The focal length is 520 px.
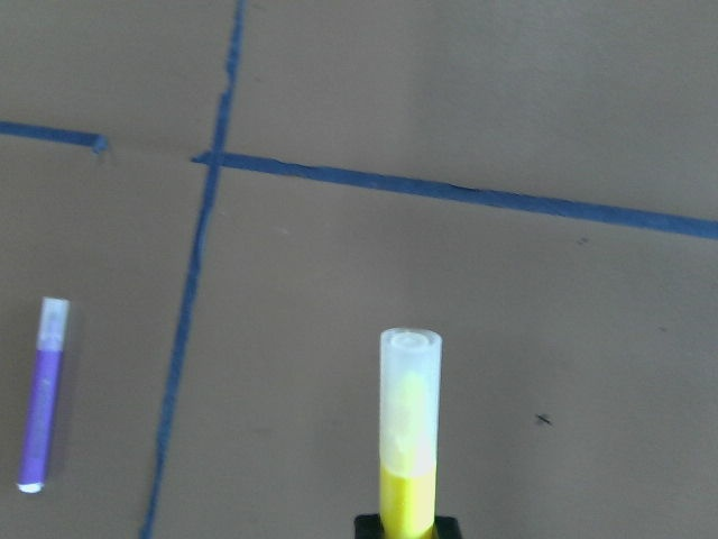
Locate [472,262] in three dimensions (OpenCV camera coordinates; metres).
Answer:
(0.069, -0.003, 0.318)

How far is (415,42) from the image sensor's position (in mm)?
335

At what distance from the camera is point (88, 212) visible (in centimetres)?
37.6

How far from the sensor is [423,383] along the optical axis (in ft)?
0.424

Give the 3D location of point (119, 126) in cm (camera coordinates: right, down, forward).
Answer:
(-17.4, -10.3, 37.6)

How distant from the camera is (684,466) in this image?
0.287 meters

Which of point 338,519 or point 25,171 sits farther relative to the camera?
point 25,171

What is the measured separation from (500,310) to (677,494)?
0.138 meters

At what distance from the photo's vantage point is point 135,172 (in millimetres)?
370

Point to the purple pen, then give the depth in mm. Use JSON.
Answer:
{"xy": [42, 392], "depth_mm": 358}

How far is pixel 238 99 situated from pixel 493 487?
29.9 centimetres

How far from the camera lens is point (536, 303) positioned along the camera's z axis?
309 mm

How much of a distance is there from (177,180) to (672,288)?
321mm

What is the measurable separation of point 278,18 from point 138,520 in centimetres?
35.4

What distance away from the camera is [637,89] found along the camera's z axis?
306 millimetres

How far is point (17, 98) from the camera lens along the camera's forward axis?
1.299 ft

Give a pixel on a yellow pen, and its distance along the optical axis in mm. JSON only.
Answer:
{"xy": [411, 450], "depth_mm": 131}

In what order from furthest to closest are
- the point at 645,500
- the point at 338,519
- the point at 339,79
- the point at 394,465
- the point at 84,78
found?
the point at 84,78
the point at 339,79
the point at 338,519
the point at 645,500
the point at 394,465

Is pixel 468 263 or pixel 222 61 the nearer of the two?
pixel 468 263
